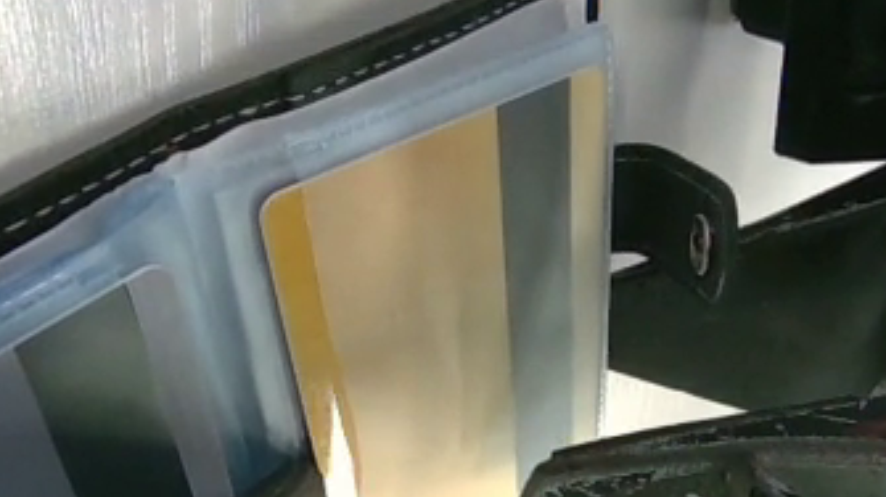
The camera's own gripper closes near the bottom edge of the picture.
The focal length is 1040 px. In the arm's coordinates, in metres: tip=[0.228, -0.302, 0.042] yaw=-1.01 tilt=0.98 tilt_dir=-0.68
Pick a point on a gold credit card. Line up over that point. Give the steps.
Gold credit card: at (440, 265)
Spot straight below the gripper: (424, 439)
Gap right in the image ≈ 0.005 m
Gap up in the image ≈ 0.029 m
Image right, in the arm's axes = (cos(yaw), sin(yaw)) = (cos(-1.01), sin(-1.01)) = (0.532, -0.847)
Image up, in the arm's axes = (-sin(yaw), cos(yaw)) = (0.847, 0.532)
Move = gap right * image right + gap up * image up = 0.005 * (0.532, -0.847) + 0.029 * (0.847, 0.532) = (0.027, 0.011) m
Target = tip + move = (0.228, -0.302) + (0.027, 0.011) = (0.255, -0.291) m
Distance to move = sqrt(0.027^2 + 0.011^2) = 0.029 m
Lined up to begin with (within 0.02 m)? 0.029 >= 0.02, so no
